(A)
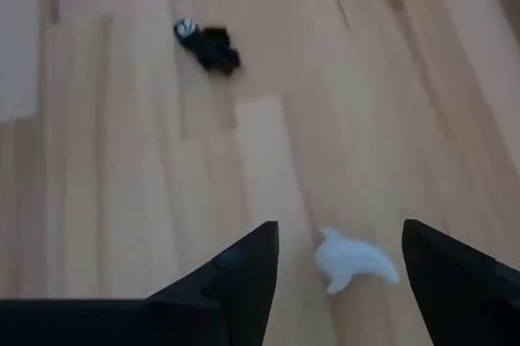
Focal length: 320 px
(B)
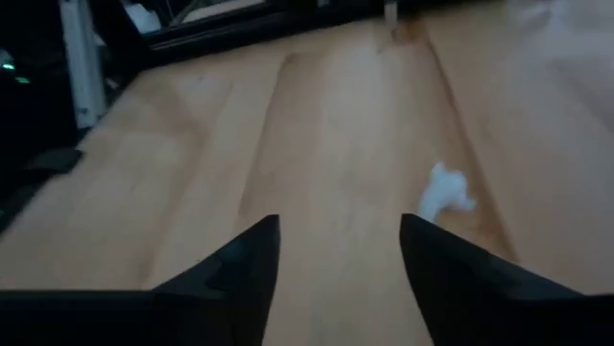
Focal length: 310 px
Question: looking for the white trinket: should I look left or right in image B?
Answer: Right

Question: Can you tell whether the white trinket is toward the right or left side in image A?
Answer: Right

